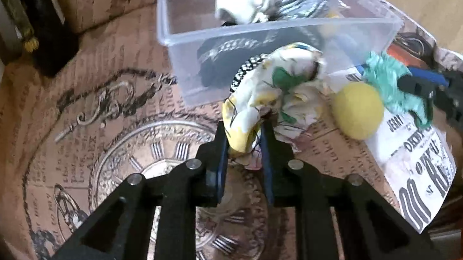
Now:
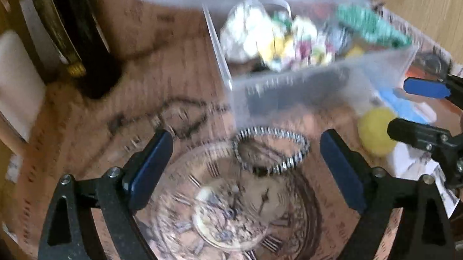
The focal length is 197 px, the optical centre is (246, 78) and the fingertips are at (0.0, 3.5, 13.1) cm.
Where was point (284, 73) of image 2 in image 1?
[240, 28]
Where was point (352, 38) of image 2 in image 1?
[327, 5]
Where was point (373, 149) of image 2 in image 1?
[351, 131]
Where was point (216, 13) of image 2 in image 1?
out of view
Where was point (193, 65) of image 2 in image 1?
[147, 34]
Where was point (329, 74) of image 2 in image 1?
[297, 37]
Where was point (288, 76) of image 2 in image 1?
[247, 36]
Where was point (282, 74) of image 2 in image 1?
[238, 30]
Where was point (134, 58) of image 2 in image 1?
[90, 30]
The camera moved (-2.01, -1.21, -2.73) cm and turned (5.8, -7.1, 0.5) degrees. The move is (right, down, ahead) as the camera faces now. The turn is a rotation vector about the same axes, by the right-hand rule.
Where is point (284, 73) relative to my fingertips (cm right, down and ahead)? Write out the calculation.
Match in image 1: (240, 28)
Lens distortion: small
With the camera's turn undone = (240, 28) rotated by (-5.8, 7.1, -0.5) degrees = (264, 49)
Disparity in y = 49 − 73 = -24 px
Pixels from centre = 49 − 78 = -29 px
Depth = (focal length × move down − pixels from centre × move ahead) ÷ disparity = (197 × (-1.21) − (-29) × (-2.73)) ÷ (-24) = (-238.37 − 79.17) ÷ (-24) = -317.54 ÷ (-24) = 13.2 cm
Right of the camera = (x − centre x) × depth ÷ focal length = (284 − 246) × 13.2 ÷ 197 = 2.5 cm
Down from the camera = (y − centre y) × depth ÷ focal length = (73 − 78) × 13.2 ÷ 197 = -0.3 cm
From the fingertips = (right, down, depth) − fingertips = (2.5, -0.3, 13.2) − (0.0, 3.5, 13.1) = (2.5, -3.8, 0.1) cm
Would the fingertips close on that exact spot? no
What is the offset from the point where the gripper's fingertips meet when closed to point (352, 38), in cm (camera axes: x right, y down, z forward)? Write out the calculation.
Match in image 1: (327, 5)
Lens distortion: too large to triangulate
Depth ≈ 21.6 cm
Right of the camera ≈ 13.2 cm
Down from the camera ≈ -5.0 cm
From the fingertips = (right, down, depth) − fingertips = (13.2, -5.0, 21.6) − (0.0, 3.5, 13.1) = (13.2, -8.5, 8.5) cm
Would the fingertips close on that exact spot? no
